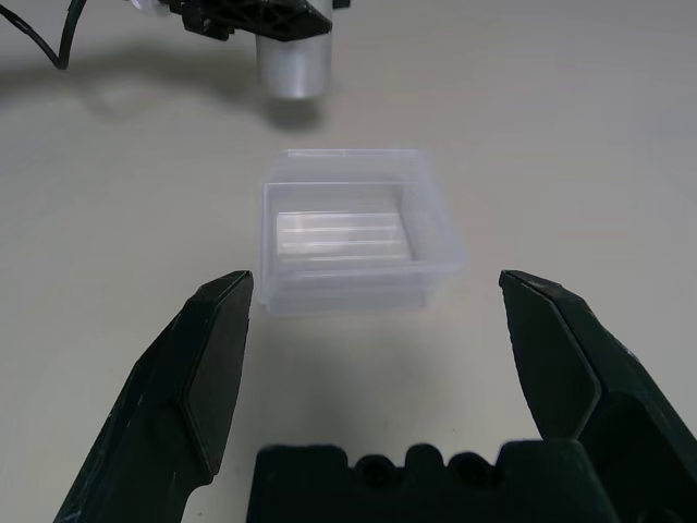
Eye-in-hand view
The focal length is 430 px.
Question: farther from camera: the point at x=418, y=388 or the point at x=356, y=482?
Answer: the point at x=418, y=388

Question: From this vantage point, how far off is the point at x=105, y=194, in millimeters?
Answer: about 299 mm

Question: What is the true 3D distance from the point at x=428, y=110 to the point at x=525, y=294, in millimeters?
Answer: about 341 mm

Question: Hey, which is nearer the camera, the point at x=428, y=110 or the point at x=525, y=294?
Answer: the point at x=525, y=294

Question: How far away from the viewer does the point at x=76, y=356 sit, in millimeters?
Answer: about 215 mm

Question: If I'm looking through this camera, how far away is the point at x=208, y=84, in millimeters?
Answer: about 417 mm

